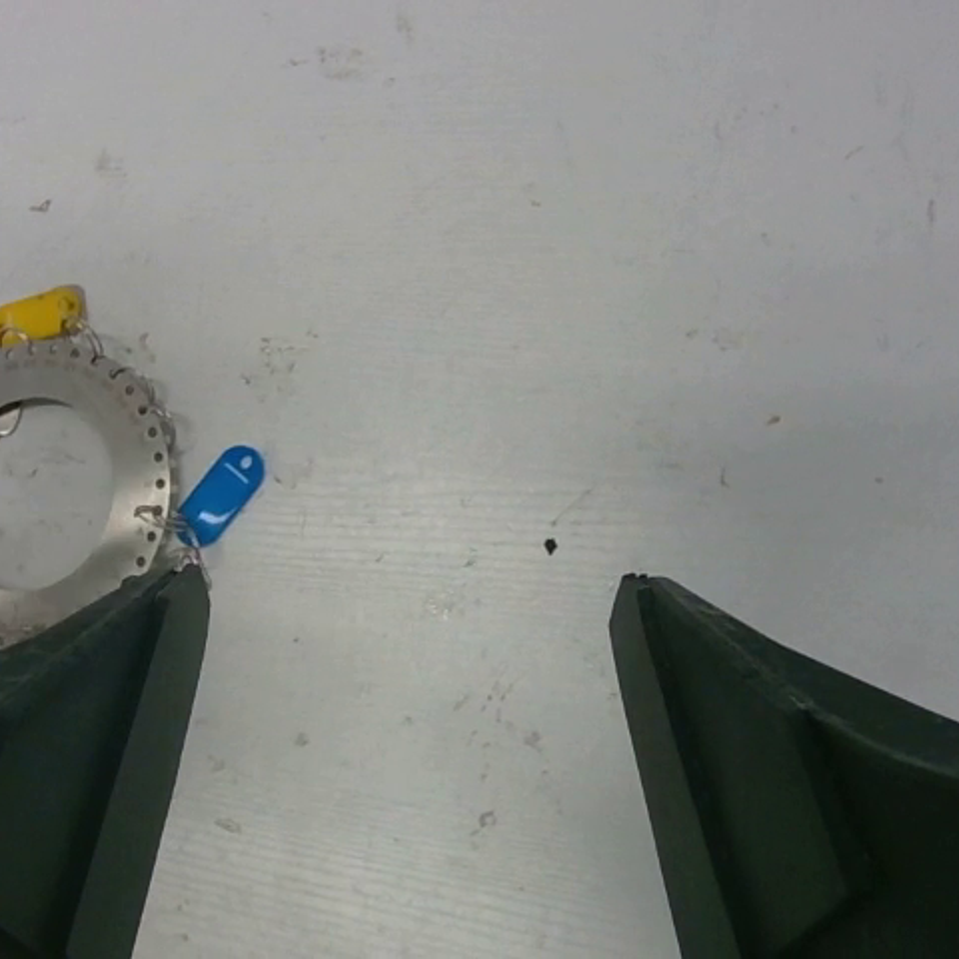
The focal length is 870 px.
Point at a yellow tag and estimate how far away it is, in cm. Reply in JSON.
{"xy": [50, 314], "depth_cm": 39.7}
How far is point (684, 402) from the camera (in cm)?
33.7
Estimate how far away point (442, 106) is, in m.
0.383
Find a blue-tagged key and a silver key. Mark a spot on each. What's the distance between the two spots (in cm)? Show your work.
Blue-tagged key: at (232, 480), depth ~ 36.6 cm
Silver key: at (2, 424), depth ~ 40.0 cm
Difference in the image plane ~ 11.7 cm
Depth difference = 40.0 - 36.6 = 3.4 cm
Distance = sqrt(difference in the image plane**2 + depth difference**2) = sqrt(11.7**2 + 3.4**2) = 12.2 cm
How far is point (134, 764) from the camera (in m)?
0.115
